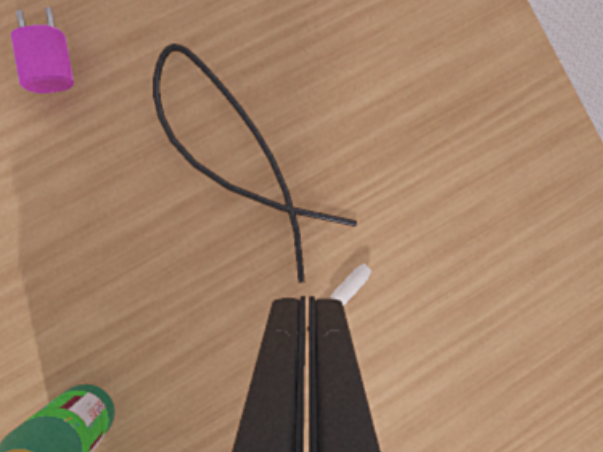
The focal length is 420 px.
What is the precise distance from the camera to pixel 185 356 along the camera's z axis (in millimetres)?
311

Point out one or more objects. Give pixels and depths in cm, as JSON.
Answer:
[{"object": "plug", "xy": [351, 283], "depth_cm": 31.7}]

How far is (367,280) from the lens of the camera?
1.086ft

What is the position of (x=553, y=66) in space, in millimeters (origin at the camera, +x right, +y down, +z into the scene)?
(214, -134, 362)

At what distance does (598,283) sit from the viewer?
1.163 feet

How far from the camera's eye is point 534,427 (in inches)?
13.38

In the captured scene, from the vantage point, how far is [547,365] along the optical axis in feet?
1.130

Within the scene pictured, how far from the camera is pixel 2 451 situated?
21.7cm

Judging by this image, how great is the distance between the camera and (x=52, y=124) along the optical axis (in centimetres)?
31.1

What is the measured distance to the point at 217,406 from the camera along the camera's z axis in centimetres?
31.1
